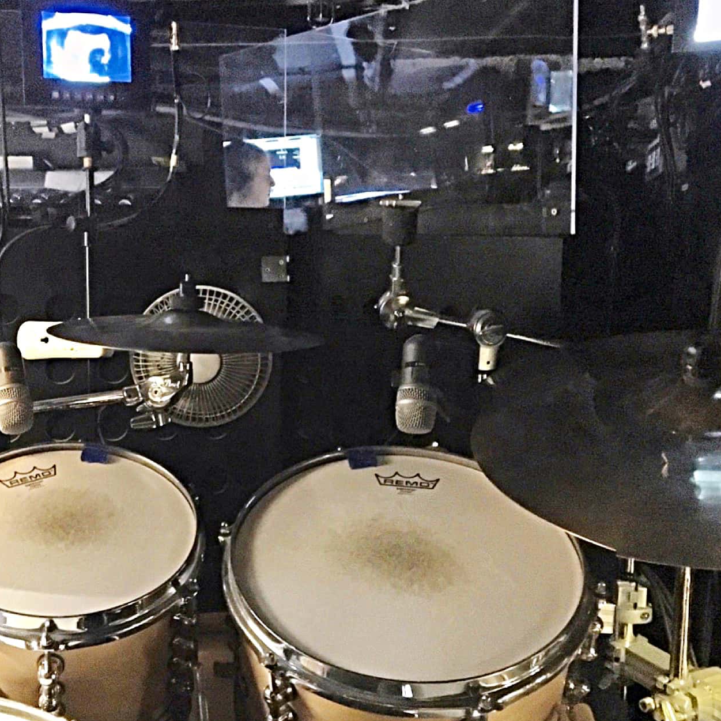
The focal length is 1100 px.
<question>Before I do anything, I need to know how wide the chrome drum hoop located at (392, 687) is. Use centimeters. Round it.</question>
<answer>29 centimeters</answer>
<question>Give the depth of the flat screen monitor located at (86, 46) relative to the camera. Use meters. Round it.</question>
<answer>1.41 meters</answer>
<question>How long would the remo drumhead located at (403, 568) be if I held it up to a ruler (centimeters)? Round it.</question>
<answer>33 centimeters</answer>
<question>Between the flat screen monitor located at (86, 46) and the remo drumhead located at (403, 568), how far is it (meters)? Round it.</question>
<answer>0.79 meters</answer>
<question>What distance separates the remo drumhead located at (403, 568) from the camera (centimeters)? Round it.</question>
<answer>103 centimeters</answer>
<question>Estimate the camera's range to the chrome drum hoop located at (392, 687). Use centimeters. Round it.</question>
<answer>92 centimeters</answer>
